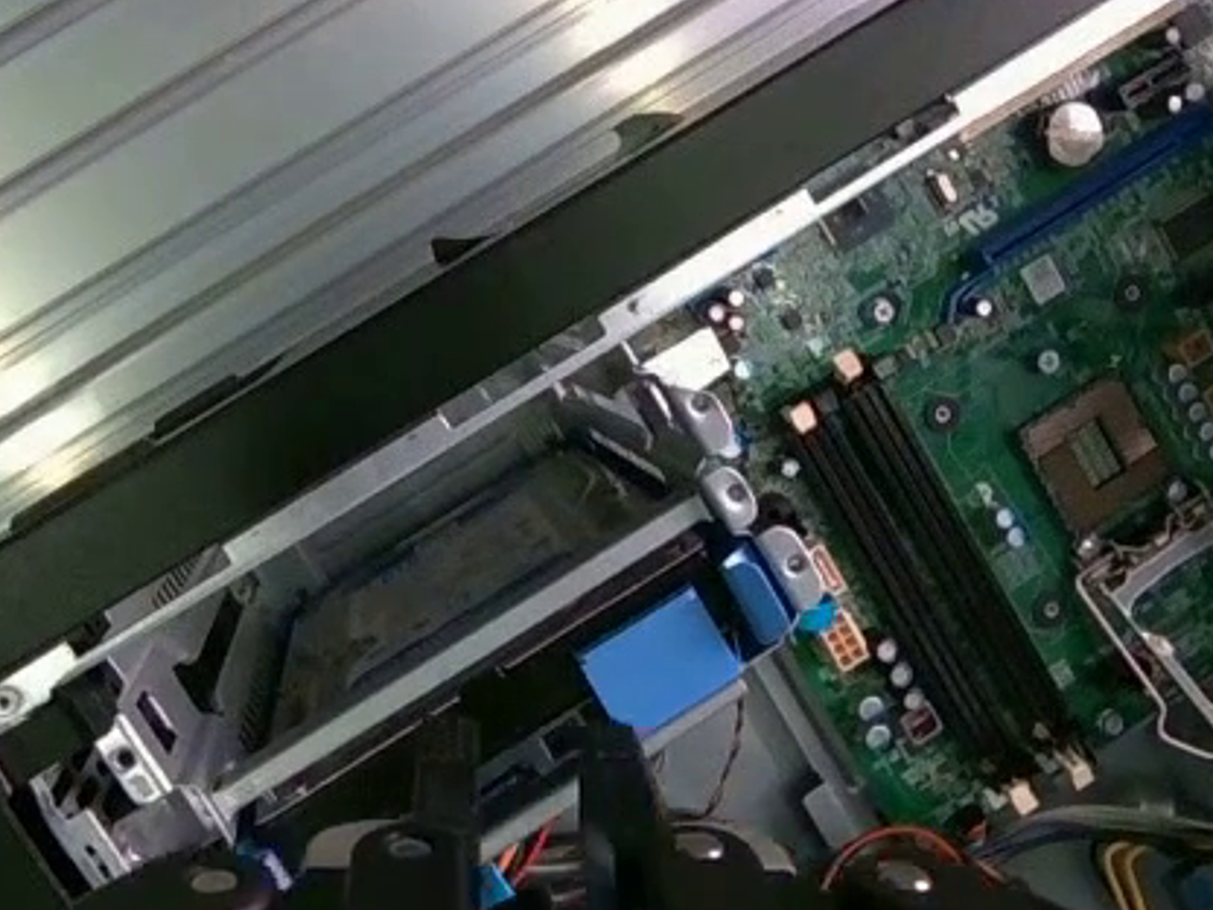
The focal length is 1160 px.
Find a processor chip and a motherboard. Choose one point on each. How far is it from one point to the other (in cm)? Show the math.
Processor chip: at (1094, 453), depth ~ 37.5 cm
Motherboard: at (1057, 377), depth ~ 37.5 cm
Offset across the image ~ 2.8 cm
Depth offset = 37.5 - 37.5 = 0.0 cm
Distance = sqrt(offset across the image**2 + depth offset**2) = sqrt(2.8**2 + 0.0**2) = 2.8 cm
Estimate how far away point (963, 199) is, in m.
0.370
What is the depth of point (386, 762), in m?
0.217
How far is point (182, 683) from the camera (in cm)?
24.7
